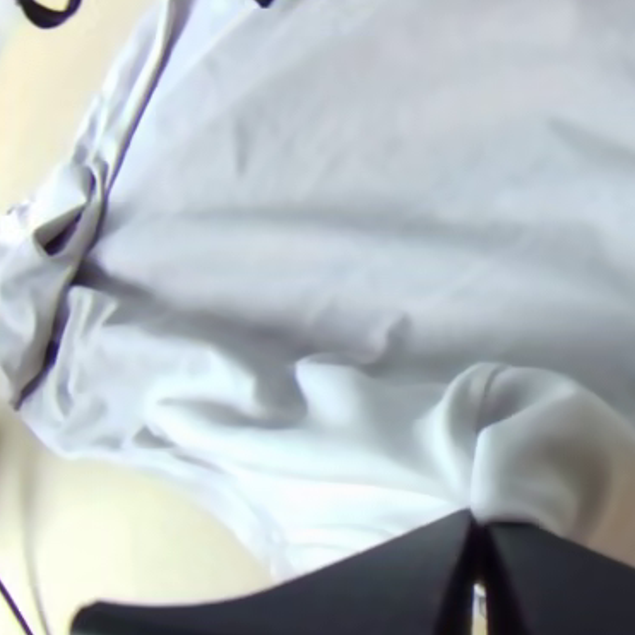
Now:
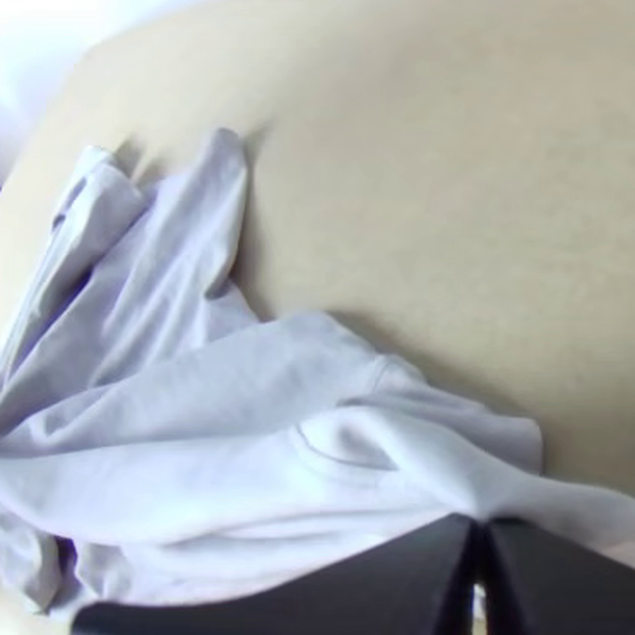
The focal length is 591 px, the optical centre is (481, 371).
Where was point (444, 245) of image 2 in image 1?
[498, 82]
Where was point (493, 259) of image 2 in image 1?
[555, 96]
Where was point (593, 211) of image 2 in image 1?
out of view
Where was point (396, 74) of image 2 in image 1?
out of view
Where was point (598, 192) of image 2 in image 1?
out of view
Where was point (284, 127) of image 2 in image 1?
out of view
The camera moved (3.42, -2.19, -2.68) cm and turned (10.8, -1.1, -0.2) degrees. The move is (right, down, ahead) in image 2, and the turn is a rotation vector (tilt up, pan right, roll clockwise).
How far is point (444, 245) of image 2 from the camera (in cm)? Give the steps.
In image 1: (498, 82)
Lens distortion: too large to triangulate
Depth ≈ 31.4 cm
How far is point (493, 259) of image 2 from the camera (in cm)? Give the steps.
In image 1: (555, 96)
Lens distortion: too large to triangulate
Depth ≈ 30.2 cm
